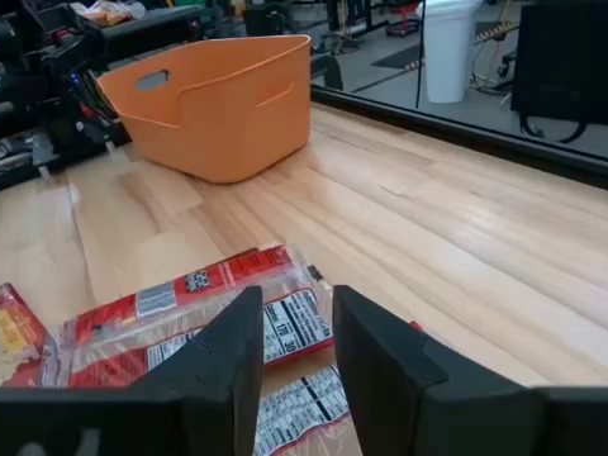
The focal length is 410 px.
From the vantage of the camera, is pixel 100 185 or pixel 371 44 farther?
pixel 371 44

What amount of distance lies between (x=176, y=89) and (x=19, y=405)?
0.670m

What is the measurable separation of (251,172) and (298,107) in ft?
0.314

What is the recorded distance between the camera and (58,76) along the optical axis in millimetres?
567

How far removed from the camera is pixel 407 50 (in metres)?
3.779

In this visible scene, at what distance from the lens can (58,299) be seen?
1.107 ft

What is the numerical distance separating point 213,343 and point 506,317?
9.26 inches

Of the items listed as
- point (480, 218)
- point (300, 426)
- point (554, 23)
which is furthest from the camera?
point (554, 23)

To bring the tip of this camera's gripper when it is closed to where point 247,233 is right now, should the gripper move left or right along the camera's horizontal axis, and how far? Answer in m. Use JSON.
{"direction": "left", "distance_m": 0.052}

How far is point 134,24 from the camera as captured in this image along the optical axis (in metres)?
0.884

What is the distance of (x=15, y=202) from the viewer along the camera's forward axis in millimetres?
537

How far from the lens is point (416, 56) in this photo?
357.6cm

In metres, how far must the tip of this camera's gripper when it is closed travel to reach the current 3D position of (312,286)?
0.162

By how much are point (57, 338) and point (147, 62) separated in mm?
460

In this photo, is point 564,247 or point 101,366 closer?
point 101,366

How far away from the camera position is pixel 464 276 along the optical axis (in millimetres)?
292

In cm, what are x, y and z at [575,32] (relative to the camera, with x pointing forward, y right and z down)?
(200.9, 124.1, -90.0)

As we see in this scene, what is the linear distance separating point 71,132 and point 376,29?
4419 millimetres

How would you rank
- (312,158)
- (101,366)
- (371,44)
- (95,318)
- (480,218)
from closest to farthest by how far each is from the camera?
(101,366)
(95,318)
(480,218)
(312,158)
(371,44)

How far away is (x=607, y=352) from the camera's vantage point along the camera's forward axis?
23.2 cm

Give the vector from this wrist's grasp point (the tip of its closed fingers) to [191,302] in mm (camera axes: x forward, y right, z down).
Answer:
(159, -74, 30)

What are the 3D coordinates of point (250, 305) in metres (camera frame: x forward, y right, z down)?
(0.090, -0.012, 0.017)

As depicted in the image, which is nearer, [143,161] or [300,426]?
[300,426]

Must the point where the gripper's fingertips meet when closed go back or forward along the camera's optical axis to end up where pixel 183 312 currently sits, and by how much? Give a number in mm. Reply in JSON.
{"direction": "forward", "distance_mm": 151}

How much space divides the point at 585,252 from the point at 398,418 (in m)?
0.286

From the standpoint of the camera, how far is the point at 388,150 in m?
0.474

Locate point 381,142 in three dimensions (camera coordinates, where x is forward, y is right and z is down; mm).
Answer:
(492, 90, -100)
